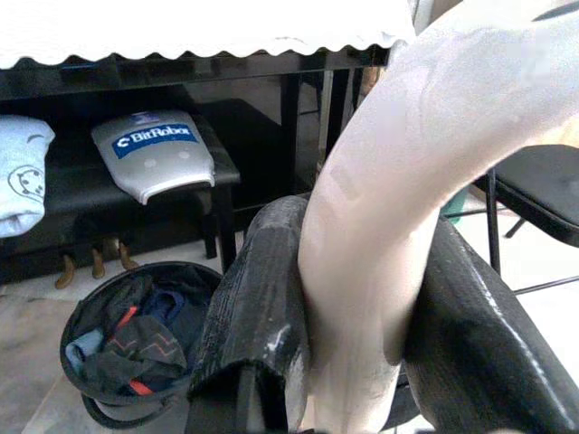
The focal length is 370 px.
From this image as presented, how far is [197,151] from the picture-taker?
25.87 inches

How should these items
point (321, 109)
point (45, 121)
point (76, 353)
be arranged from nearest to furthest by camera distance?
1. point (76, 353)
2. point (45, 121)
3. point (321, 109)

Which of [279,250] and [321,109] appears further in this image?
[321,109]

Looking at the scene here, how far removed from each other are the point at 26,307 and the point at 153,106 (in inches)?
24.88

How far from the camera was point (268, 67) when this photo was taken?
0.650 meters

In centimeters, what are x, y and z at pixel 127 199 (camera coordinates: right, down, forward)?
(-27.6, -2.5, 61.2)

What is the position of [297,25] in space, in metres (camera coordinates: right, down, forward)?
(0.014, -0.327, 0.622)

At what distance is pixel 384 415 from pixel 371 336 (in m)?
0.032

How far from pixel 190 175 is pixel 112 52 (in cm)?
21.8

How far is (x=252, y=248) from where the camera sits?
0.219ft

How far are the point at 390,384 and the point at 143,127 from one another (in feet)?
2.242

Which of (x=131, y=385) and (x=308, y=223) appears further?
(x=131, y=385)

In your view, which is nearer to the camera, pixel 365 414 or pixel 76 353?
pixel 365 414

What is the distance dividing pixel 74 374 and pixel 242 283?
0.631m

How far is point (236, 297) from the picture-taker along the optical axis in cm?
5.8

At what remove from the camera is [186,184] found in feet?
2.000

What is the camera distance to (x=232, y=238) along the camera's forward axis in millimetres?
779

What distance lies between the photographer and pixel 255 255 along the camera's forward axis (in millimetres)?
65

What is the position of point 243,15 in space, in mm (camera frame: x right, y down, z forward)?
(-74, -322, 581)

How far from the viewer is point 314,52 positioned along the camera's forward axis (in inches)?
26.26

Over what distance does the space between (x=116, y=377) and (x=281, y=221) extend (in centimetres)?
60.2

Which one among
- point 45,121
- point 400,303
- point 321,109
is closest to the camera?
point 400,303

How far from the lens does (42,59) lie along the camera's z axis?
510 millimetres
